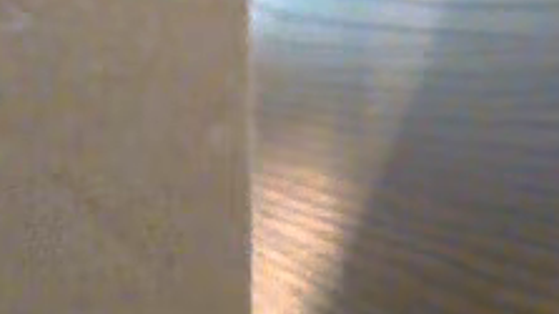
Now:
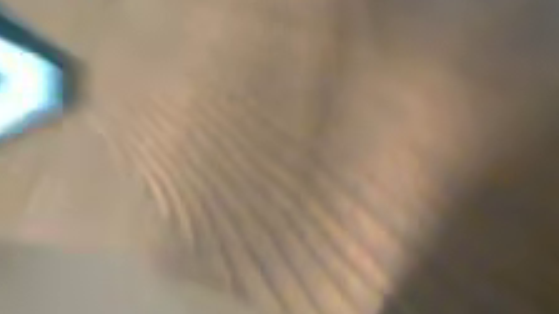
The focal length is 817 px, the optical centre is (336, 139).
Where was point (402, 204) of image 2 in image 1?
[273, 292]
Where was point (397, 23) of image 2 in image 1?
[264, 122]
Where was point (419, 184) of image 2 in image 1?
[288, 271]
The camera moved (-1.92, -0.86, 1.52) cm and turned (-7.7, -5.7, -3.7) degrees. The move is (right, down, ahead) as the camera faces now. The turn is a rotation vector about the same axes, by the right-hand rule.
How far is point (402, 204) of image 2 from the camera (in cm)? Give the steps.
In image 1: (273, 292)
Lens distortion: small
With the camera's turn undone = (273, 292) rotated by (7.7, 5.7, 3.7) degrees = (349, 178)
Parallax in x = 349 - 402 = -53 px
Pixels from centre = 349 - 336 = 13 px
Depth = (focal length * move right - pixels from centre * move ahead) / parallax = (817 * (-1.92) - 13 * 1.52) / (-53) = (-1568.64 - 19.76) / (-53) = -1588.4 / (-53) = 30.0 cm
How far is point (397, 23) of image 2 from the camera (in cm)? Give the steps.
In image 1: (264, 122)
Lens distortion: small
With the camera's turn undone = (264, 122) rotated by (7.7, 5.7, 3.7) degrees = (350, 9)
Parallax in x = 350 - 397 = -47 px
Pixels from centre = 350 - 336 = 14 px
Depth = (focal length * move right - pixels from centre * move ahead) / parallax = (817 * (-1.92) - 14 * 1.52) / (-47) = (-1568.64 - 21.28) / (-47) = -1589.92 / (-47) = 33.8 cm
